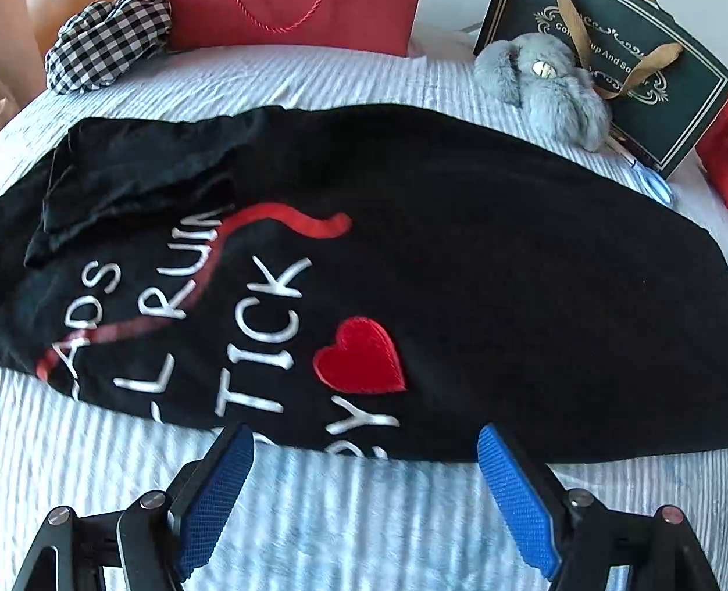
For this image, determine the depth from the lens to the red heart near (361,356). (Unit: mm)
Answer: 144mm
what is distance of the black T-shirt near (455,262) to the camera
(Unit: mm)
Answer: 174mm
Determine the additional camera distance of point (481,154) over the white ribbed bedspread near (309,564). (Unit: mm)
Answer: 112mm
